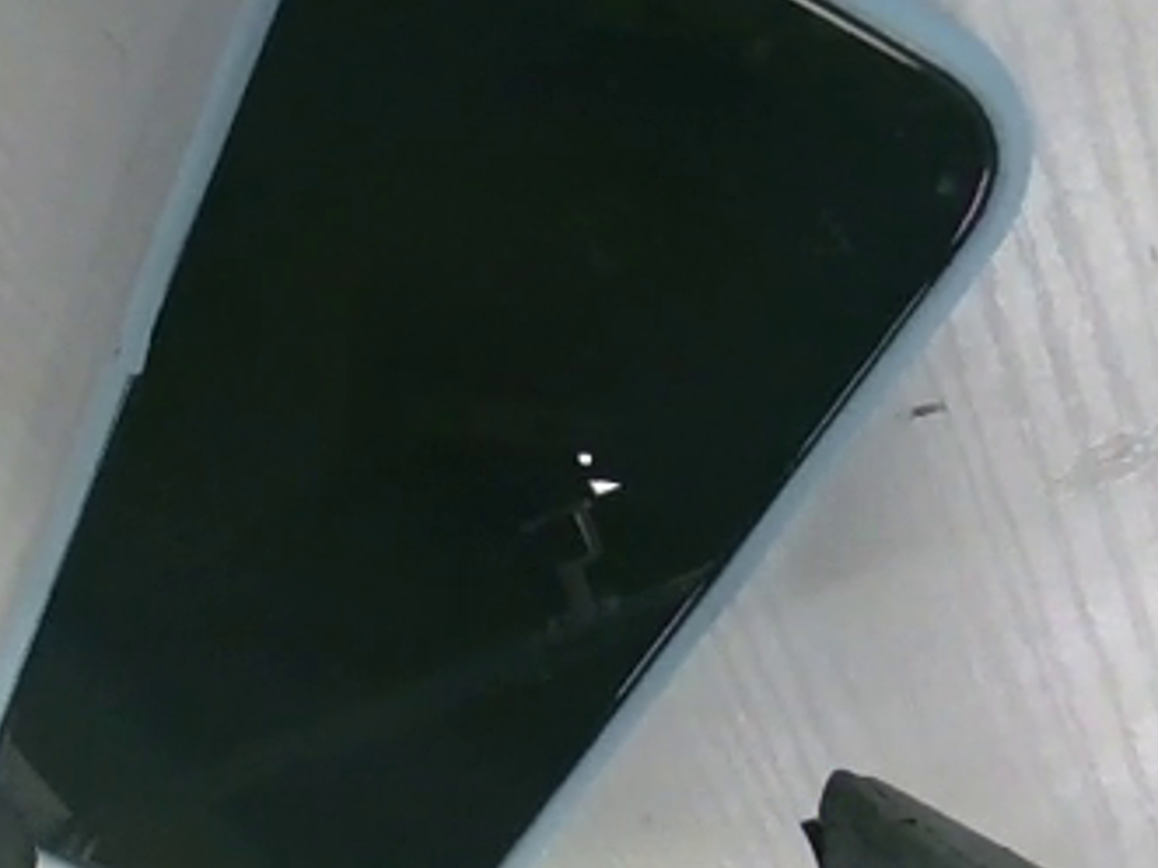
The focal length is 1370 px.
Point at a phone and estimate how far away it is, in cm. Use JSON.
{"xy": [582, 176], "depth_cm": 13.5}
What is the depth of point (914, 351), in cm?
14.2
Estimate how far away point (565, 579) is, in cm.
16.1
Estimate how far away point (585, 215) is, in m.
0.137
